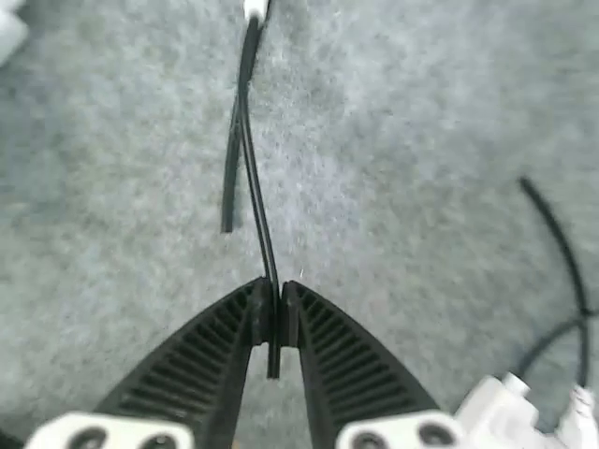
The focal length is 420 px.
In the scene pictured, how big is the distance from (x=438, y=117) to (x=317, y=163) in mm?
64

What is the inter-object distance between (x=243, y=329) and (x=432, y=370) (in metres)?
0.17

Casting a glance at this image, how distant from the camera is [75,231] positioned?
0.680 feet

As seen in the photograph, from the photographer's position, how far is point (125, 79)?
19.5 centimetres

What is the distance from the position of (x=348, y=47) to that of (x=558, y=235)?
0.15 meters

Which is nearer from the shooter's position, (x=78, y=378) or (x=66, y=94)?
(x=66, y=94)

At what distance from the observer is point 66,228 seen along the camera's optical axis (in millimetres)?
207

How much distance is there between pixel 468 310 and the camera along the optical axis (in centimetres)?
23.3

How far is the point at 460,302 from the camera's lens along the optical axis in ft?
0.76

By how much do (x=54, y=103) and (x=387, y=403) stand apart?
19.1 centimetres

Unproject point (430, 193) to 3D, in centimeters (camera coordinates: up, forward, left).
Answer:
(1.4, 21.8, -6.9)

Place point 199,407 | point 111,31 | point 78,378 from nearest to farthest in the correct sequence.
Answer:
point 199,407
point 111,31
point 78,378

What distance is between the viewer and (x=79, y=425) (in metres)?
0.07

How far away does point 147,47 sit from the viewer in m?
0.19

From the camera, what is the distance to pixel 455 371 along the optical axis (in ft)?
0.79

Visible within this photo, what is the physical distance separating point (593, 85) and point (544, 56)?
1.23 inches

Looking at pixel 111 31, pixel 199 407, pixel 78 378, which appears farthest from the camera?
pixel 78 378

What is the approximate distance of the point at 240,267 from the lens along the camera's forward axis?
0.22 metres

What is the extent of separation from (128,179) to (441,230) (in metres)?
0.16

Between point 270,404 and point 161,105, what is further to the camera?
point 270,404

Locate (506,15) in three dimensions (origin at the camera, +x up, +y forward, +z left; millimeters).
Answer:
(98, 203, -101)

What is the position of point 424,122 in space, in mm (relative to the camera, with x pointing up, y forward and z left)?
(48, 210, -64)

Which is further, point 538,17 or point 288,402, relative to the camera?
point 288,402
